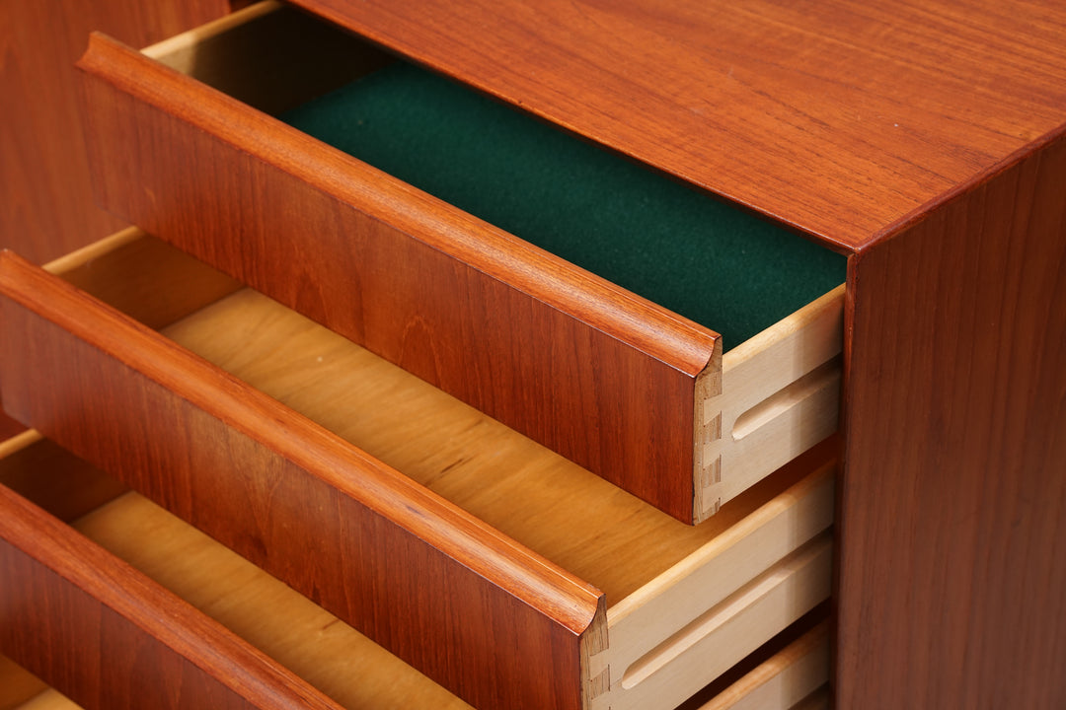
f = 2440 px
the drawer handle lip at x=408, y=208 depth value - 148 cm
